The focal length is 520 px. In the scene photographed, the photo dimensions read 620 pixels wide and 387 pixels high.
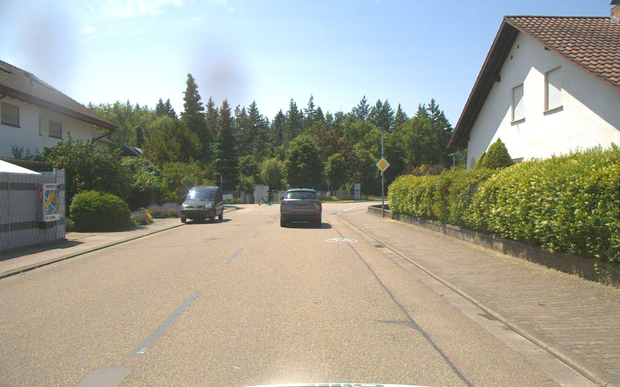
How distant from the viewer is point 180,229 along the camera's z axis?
70.8 ft

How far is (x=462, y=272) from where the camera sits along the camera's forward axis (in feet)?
31.7

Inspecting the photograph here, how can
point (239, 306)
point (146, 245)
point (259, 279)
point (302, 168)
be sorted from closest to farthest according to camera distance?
1. point (239, 306)
2. point (259, 279)
3. point (146, 245)
4. point (302, 168)

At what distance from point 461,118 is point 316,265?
1689 cm

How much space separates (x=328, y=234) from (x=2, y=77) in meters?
16.1

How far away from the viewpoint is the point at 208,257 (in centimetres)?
1203

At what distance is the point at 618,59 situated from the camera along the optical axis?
14836 millimetres

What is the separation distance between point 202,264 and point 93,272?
2.09 m

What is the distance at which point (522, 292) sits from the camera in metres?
7.75

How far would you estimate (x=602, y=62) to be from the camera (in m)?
14.7

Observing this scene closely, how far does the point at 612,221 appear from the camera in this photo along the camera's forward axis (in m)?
7.57

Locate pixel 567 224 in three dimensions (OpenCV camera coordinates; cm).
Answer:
(423, 54, 874)

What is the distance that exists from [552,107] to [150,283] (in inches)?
592

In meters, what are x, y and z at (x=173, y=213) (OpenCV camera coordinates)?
(-8.23, 1.32, 30.42)

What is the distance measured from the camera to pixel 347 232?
19.4 m

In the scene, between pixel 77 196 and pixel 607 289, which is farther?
pixel 77 196

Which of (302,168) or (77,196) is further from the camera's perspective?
(302,168)

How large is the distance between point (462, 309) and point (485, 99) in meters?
18.8

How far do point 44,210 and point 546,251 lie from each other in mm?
12889

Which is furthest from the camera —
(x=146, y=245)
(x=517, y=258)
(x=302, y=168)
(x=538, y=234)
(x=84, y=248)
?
(x=302, y=168)

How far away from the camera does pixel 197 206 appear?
25.5 m

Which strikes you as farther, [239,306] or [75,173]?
[75,173]

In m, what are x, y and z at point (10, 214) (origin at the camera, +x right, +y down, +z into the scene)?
(-7.77, 0.59, 13.31)
